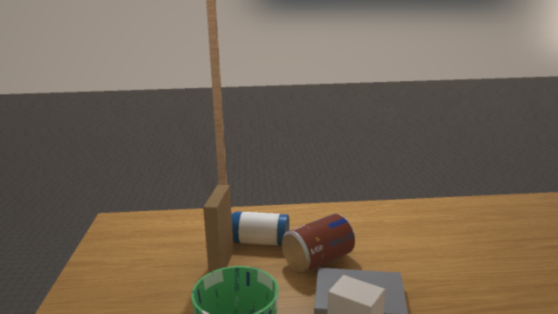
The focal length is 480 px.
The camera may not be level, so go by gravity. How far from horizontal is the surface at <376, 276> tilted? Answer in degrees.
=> 0
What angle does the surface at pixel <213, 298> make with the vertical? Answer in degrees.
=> 9
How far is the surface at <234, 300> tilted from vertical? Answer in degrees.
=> 11
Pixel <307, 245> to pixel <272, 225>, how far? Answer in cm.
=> 11.0
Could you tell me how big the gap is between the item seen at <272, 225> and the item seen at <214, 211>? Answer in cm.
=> 0.9
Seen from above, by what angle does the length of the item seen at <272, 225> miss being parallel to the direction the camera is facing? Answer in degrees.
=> 81
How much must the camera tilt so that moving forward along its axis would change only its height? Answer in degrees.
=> 70
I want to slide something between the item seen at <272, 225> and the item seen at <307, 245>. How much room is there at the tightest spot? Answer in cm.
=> 2.3
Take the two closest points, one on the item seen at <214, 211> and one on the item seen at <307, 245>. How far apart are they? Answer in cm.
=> 9.4
